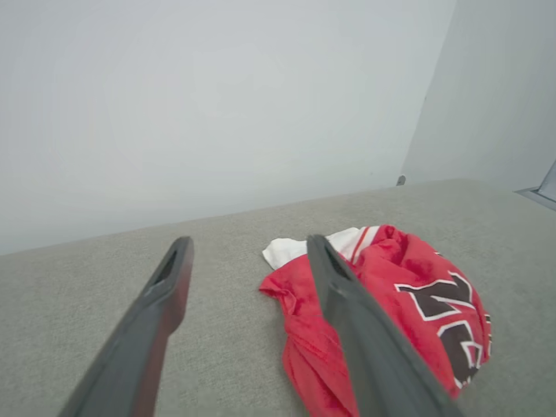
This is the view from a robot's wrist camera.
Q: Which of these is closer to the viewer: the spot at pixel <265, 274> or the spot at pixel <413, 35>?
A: the spot at pixel <265, 274>
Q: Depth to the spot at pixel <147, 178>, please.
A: 50.6 cm
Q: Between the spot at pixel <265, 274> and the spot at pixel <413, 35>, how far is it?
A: 60.1 cm
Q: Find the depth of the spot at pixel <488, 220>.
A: 51.3 cm
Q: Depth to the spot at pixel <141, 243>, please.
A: 38.4 cm
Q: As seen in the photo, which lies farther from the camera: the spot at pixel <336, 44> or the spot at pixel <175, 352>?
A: the spot at pixel <336, 44>
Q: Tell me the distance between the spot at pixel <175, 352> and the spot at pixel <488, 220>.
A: 53.4 cm
